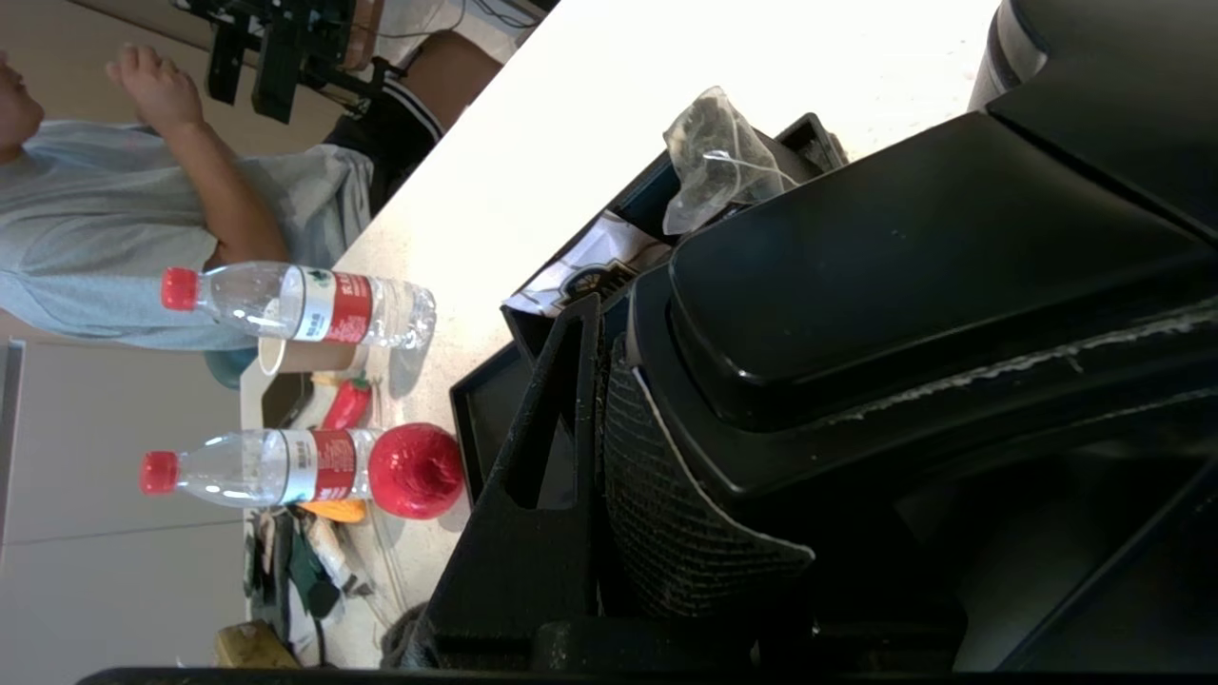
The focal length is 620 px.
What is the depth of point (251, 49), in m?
1.252
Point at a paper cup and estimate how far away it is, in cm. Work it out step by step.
Location: (285, 355)
Edges: (258, 356), (365, 356)
Size in pixels = 365 - 258 = 107 px
Actual size ≈ 10.8 cm
Distance from the camera = focal length * actual size / size in pixels = 620 * 10.8 / 107 = 62.6 cm
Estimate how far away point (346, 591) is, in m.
0.617
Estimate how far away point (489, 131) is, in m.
0.533
